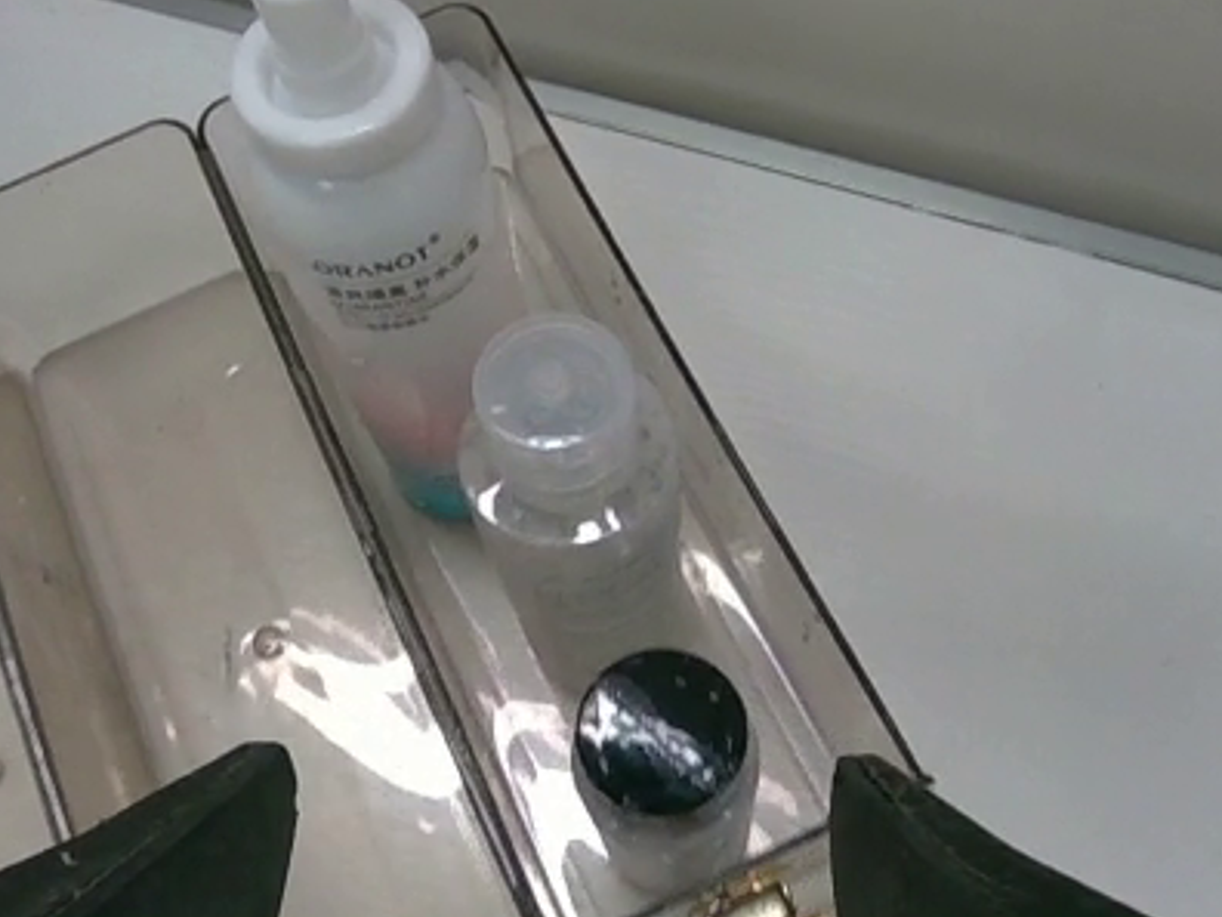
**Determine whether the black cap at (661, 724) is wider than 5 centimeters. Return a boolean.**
false

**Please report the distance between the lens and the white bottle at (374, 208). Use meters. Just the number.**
0.202

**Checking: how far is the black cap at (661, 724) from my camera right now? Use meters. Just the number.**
0.201

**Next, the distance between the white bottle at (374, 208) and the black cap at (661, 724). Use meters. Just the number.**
0.099

